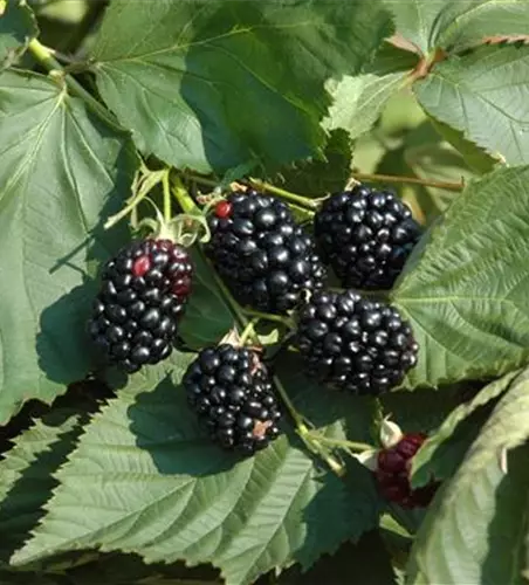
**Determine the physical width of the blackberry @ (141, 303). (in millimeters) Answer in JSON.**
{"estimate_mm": 17}

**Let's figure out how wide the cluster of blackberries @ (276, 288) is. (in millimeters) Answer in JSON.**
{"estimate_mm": 65}

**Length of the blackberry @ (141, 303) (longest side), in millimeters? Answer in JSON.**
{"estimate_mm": 27}

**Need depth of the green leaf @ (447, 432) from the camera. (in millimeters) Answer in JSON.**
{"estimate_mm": 447}

